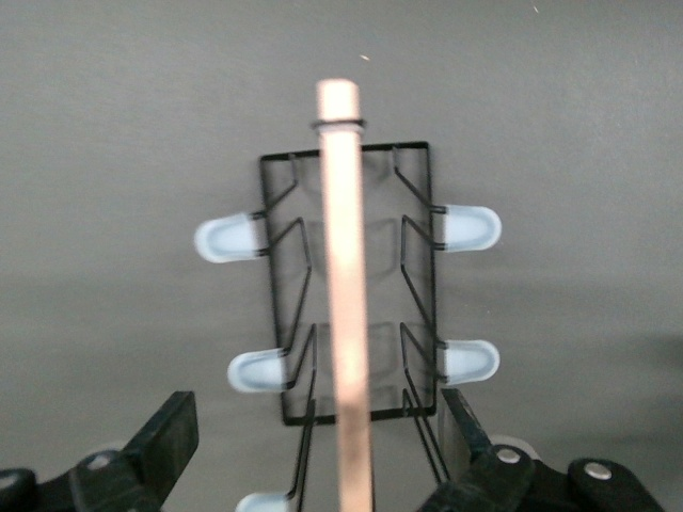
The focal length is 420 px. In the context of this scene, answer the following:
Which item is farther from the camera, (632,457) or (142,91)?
(632,457)

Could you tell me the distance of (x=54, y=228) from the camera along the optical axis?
1.103 feet

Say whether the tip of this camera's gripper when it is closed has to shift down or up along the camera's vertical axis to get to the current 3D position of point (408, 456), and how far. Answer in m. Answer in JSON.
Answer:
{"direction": "down", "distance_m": 0.114}

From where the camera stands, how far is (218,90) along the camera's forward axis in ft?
1.041

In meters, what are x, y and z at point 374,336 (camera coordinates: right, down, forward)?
(0.025, 0.064, 0.350)

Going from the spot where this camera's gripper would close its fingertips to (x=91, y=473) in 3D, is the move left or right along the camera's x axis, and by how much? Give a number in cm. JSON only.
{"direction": "left", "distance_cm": 5.3}

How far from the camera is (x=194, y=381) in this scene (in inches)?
14.06

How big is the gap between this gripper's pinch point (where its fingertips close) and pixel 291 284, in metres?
0.186

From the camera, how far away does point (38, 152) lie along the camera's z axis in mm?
326

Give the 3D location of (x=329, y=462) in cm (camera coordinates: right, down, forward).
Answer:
(-1.4, 18.1, 36.9)

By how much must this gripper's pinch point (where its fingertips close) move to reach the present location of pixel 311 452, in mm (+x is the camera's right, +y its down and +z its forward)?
(-20, 109, 203)

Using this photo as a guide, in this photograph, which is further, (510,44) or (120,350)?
(120,350)

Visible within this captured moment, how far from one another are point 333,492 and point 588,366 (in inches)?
9.90

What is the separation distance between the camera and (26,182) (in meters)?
0.330

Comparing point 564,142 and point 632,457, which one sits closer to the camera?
point 564,142

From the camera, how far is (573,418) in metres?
0.362

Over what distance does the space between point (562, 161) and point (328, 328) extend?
0.760ft

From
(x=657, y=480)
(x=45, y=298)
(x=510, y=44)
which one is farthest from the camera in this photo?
(x=657, y=480)

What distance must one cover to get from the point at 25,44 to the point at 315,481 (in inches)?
16.85

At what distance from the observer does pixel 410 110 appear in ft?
1.049

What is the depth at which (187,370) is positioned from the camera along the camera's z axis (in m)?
0.356

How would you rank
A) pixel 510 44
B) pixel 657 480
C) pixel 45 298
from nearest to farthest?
pixel 510 44 → pixel 45 298 → pixel 657 480

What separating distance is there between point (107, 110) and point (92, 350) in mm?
200

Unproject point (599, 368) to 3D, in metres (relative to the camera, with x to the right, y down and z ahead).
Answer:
(0.219, 0.093, 0.354)

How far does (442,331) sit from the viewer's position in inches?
13.75

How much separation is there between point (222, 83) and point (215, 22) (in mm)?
44

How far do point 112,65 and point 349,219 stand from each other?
0.275 meters
